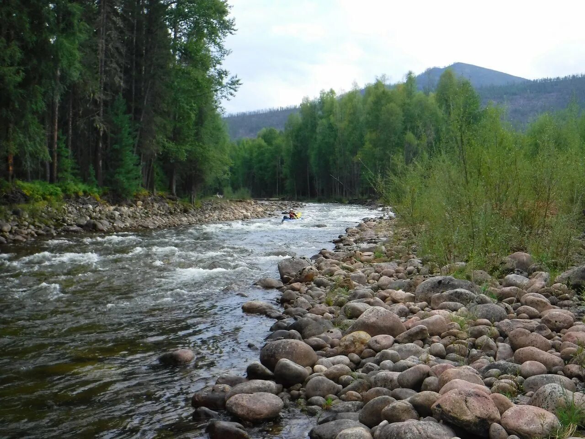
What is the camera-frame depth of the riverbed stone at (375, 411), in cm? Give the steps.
Edges: (387, 395), (365, 425)
True size parallel to the image plane ≈ 28.9 cm
Size in pixels = √((387 - 365)² + (425 - 395)²) = 37 px
Focal length ≈ 460 px
Distance = focal length · true size / size in pixels = 460 · 28.9 / 37 = 359.3 cm
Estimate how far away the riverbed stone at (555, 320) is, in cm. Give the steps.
Edges: (540, 320), (574, 321)
True size parallel to the image plane ≈ 34.5 cm
Size in pixels = √((574 - 540)² + (321 - 320)²) = 34 px
Distance = focal length · true size / size in pixels = 460 · 34.5 / 34 = 466.8 cm
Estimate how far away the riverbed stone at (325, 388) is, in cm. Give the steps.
Edges: (305, 390), (342, 388)
True size parallel to the image plane ≈ 34.6 cm
Size in pixels = √((342 - 305)² + (390 - 388)²) = 37 px
Distance = focal length · true size / size in pixels = 460 · 34.6 / 37 = 430.2 cm
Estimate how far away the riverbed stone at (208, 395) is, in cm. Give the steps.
Edges: (191, 397), (226, 397)
True size parallel to the image plane ≈ 31.9 cm
Size in pixels = 226 - 191 = 35 px
Distance = focal length · true size / size in pixels = 460 · 31.9 / 35 = 419.3 cm
